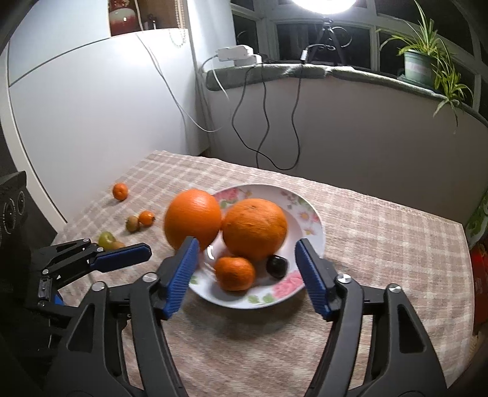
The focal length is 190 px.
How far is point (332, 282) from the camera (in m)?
0.072
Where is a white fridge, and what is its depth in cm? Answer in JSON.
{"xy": [91, 116], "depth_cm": 33.0}
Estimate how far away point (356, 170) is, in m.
0.525
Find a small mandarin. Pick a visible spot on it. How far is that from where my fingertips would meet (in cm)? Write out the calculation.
Where the fingertips would meet: at (246, 244), depth ≈ 12.9 cm
Small mandarin: at (235, 273), depth ≈ 15.8 cm
Ahead = object depth − fingertip depth = 15.8 − 12.9 = 2.9 cm
Right of the fingertips ≈ -1.0 cm
Down from the fingertips ≈ 3.6 cm
Straight-line distance = √(ahead² + right² + down²) = √(2.9² + (-1.0)² + 3.6²) = 4.7 cm
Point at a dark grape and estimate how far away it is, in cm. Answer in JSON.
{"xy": [277, 266], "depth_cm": 17.7}
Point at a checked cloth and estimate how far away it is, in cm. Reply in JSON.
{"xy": [381, 238], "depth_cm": 20.7}
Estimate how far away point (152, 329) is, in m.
0.045
